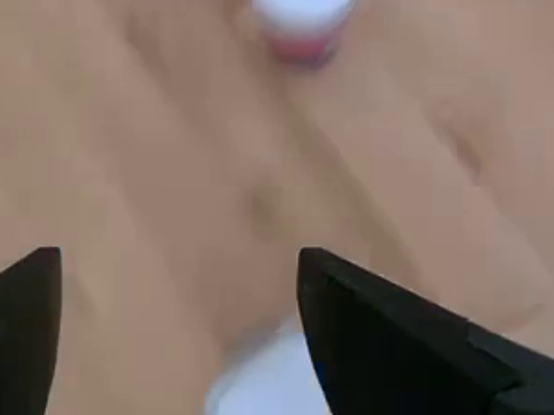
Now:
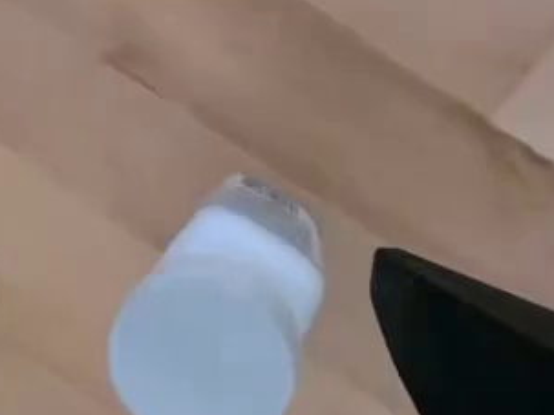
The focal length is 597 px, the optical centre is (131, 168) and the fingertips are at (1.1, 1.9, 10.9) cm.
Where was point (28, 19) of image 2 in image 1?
[196, 149]
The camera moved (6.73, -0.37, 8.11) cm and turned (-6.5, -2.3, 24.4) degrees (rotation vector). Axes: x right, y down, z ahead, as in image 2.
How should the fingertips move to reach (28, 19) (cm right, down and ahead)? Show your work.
Match in image 1: (196, 149)
Lens distortion: small
With the camera's turn undone = (196, 149) rotated by (6.5, 2.3, -24.4) degrees = (192, 52)
Shift in x = 192 − 28 = 164 px
Pixels from centre = 192 − 131 = 61 px
Depth = (focal length × move right − pixels from centre × move ahead) / shift = (597 × 6.73 − 61 × 8.11) / 164 = (4017.81 − 494.71) / 164 = 3523.1 / 164 = 21.5 cm
Right of the camera = (x − centre x) × depth / focal length = (28 − 131) × 21.5 / 597 = -3.7 cm
Down from the camera = (y − centre y) × depth / focal length = (19 − 168) × 21.5 / 597 = -5.4 cm
From the fingertips = (right, down, depth) − fingertips = (-3.7, -5.4, 21.5) − (1.1, 1.9, 10.9) = (-4.8, -7.3, 10.6) cm
Between the fingers? no
